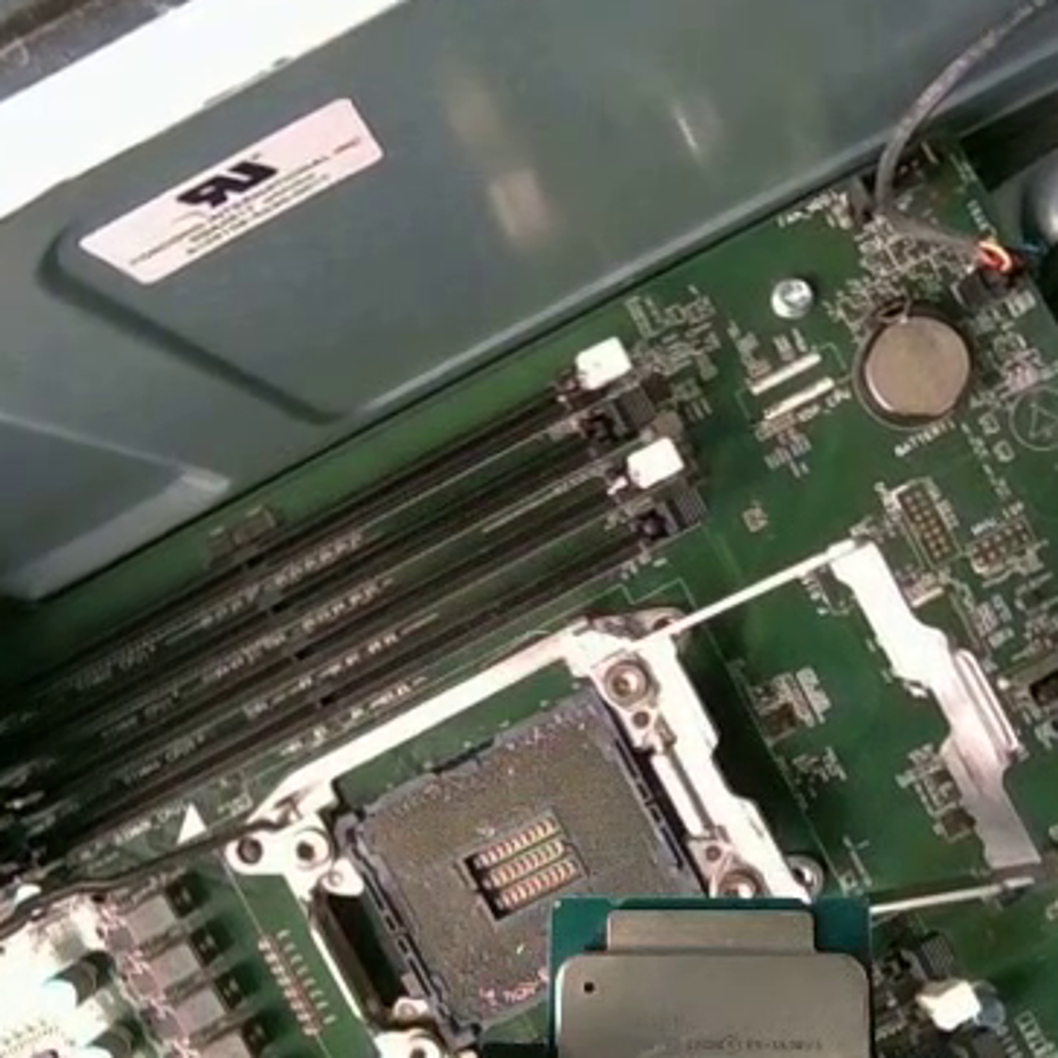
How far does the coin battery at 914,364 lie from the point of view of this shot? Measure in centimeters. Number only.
22.1
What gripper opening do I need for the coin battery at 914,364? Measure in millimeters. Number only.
21
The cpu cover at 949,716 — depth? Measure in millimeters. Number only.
226
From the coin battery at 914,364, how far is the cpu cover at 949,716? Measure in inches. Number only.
2.7
